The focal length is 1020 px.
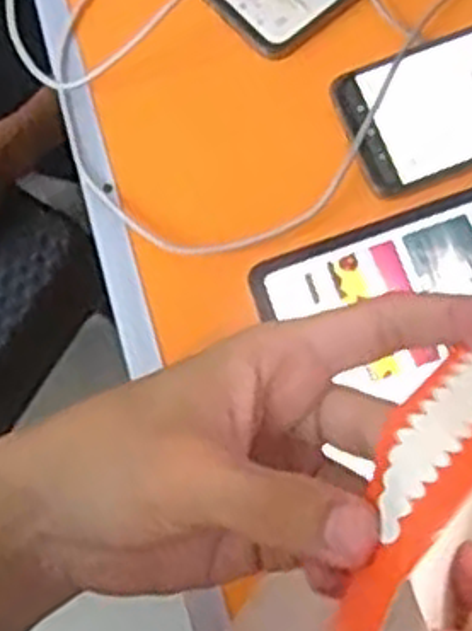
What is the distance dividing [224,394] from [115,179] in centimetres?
29.9

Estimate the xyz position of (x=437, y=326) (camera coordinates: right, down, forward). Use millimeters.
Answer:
(60, 3, 305)

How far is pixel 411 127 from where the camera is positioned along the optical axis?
554 millimetres

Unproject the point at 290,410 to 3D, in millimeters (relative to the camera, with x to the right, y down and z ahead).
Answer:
(17, 28, 315)

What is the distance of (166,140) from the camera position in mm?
584

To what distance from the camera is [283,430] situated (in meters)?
0.316

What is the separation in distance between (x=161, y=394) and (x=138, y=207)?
278mm

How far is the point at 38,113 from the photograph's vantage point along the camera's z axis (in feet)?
3.158

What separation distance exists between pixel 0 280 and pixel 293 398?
708mm

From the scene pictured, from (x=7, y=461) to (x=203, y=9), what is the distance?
13.46 inches

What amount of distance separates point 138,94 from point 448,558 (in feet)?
1.286

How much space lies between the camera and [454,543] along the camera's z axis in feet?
0.865

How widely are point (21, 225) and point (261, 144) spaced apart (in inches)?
17.80

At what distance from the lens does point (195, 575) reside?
0.337 metres

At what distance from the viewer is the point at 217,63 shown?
1.931 feet

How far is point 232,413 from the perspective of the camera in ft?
1.010

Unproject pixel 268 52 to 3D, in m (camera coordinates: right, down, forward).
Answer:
(0.018, -0.155, 0.590)

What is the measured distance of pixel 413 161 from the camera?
550 mm
